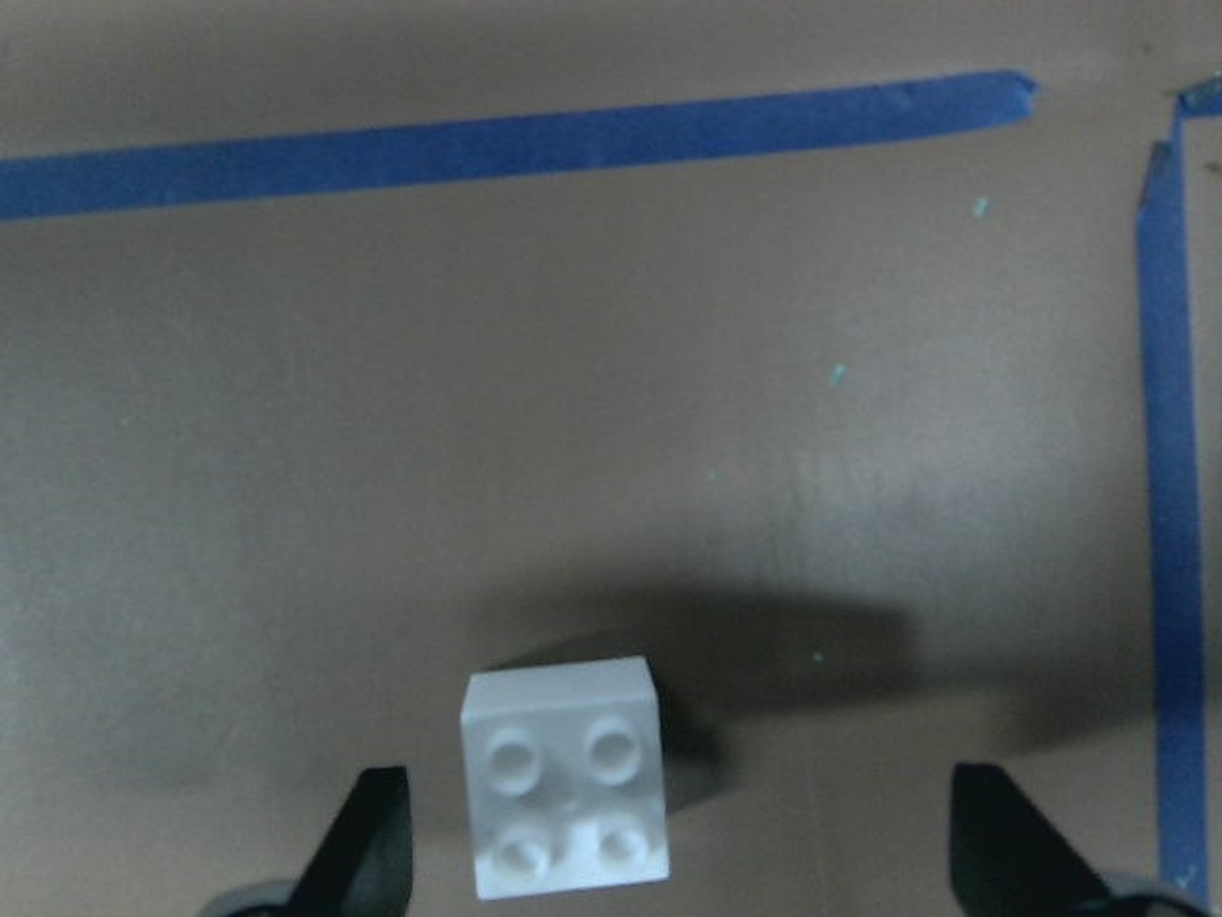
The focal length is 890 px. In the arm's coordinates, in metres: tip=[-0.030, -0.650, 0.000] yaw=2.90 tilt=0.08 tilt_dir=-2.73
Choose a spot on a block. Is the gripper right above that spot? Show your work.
Block: at (562, 740)
Where the gripper would land: (679, 762)
Offset right in the picture: about -0.022 m
Offset up in the picture: about 0.014 m
Picture right, in the arm's axes = (cos(yaw), sin(yaw)) = (cos(2.90), sin(2.90)) = (-0.971, 0.239)
Picture up, in the arm's axes = (-sin(yaw), cos(yaw)) = (-0.239, -0.971)
Move = offset right * picture right + offset up * picture up = -0.022 * (-0.971, 0.239) + 0.014 * (-0.239, -0.971) = (0.018, -0.019) m
Target = tip + move = (-0.030, -0.650) + (0.018, -0.019) = (-0.012, -0.669) m
Length of the move = sqrt(0.018^2 + (-0.019)^2) = 0.026 m
Lined up (within 0.02 m)? 0.026 >= 0.02, so no
